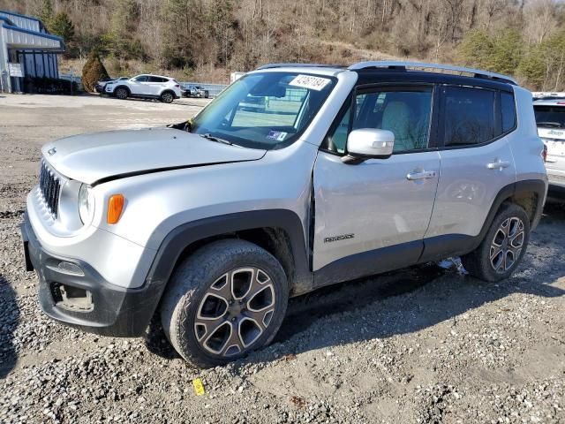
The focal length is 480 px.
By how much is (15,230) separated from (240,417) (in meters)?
3.72

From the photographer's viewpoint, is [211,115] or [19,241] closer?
[211,115]

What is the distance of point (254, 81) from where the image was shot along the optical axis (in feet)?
13.1

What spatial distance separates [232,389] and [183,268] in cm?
76

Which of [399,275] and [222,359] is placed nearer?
[222,359]

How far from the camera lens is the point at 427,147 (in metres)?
3.78

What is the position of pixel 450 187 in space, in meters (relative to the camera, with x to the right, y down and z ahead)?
(1.35, -0.19, 3.86)

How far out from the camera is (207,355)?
9.48 feet

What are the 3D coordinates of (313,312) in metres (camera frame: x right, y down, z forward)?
(0.25, 0.79, 3.81)

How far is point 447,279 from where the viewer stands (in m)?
4.75

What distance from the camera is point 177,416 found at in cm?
256

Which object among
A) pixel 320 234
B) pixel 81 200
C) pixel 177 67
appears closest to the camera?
pixel 81 200

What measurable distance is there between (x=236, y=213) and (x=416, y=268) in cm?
280

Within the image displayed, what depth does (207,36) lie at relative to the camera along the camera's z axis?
75250 mm

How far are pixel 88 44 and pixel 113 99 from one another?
40411mm

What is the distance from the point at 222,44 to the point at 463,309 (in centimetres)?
7650

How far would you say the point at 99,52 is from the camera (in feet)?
214

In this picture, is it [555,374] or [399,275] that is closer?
[555,374]

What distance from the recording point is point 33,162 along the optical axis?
8.91m

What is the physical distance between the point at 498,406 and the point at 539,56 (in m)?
64.6

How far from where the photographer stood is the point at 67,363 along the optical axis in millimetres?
2928

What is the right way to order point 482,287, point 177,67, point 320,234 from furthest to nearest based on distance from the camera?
point 177,67, point 482,287, point 320,234

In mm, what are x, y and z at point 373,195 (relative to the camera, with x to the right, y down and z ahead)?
(632, -113, 3340)
